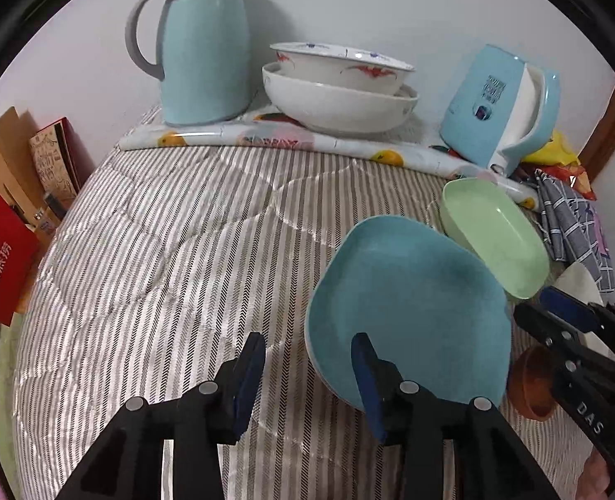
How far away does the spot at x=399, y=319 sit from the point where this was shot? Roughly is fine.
about 158 millimeters

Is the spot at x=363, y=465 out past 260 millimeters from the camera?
no

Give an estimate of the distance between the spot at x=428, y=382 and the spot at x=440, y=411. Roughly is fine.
about 92 millimeters

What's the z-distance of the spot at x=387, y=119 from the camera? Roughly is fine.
about 237 millimeters

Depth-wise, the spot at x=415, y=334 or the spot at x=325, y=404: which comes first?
the spot at x=325, y=404

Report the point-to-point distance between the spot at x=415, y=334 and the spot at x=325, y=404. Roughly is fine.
about 75 millimeters

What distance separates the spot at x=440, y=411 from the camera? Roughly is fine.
about 59 millimeters

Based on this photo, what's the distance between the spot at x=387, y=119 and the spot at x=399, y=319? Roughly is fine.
about 203 millimeters

